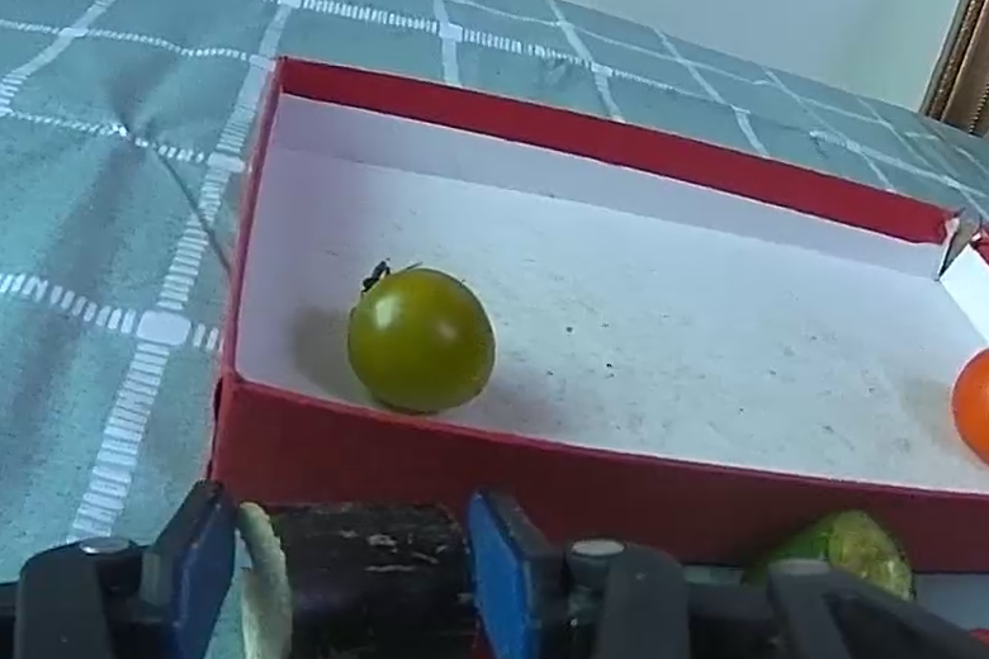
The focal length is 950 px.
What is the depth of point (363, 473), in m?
0.185
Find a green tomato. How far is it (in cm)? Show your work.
Pixel: (420, 335)
Opposite edges: (346, 334), (494, 345)
Size in the image = √((494 - 346)² + (345 - 334)²) = 148 px
Physical size ≈ 3.5 cm
Distance from the camera = focal length · physical size / size in the image = 950 · 3.5 / 148 = 22.5 cm
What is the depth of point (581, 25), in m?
0.630
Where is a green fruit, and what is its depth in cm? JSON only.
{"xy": [850, 540], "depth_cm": 17.7}
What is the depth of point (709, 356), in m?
0.282
